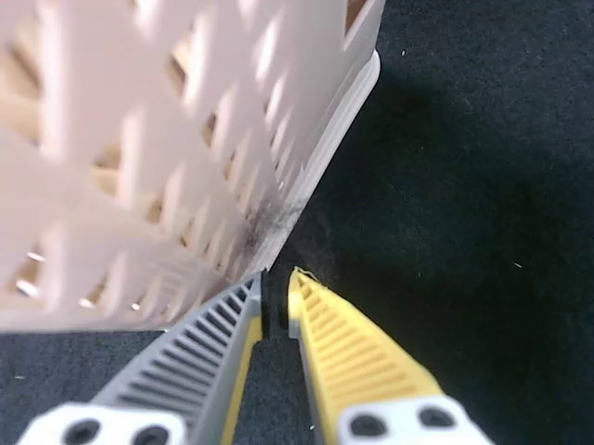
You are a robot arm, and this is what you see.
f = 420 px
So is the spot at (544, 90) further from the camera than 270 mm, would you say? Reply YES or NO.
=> NO
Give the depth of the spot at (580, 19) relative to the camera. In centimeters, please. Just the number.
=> 18.3
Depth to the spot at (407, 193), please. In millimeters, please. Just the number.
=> 167
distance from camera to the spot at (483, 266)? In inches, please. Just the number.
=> 6.2
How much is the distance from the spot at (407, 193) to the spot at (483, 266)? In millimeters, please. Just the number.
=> 39
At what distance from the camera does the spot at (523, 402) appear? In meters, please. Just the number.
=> 0.145
